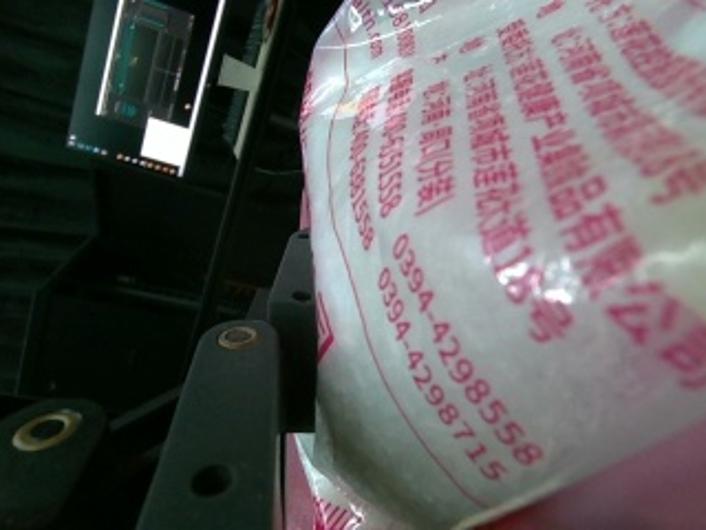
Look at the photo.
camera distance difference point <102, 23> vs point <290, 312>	135.9 cm
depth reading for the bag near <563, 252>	5.4 cm
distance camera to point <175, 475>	5.6 cm
